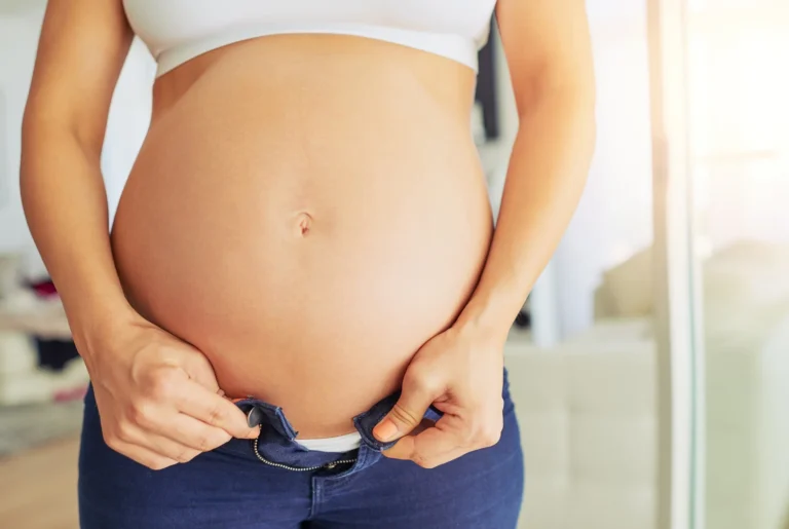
Could you estimate how far the white underwear is from the camera? Roughly is fine. Tell me briefly.
=> The camera is separated from the white underwear by 92 cm.
